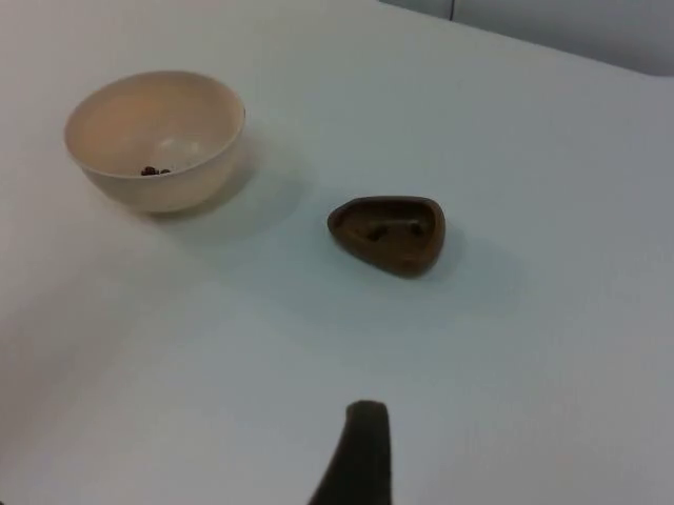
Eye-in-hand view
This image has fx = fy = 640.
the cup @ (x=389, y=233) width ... 9.0 cm.
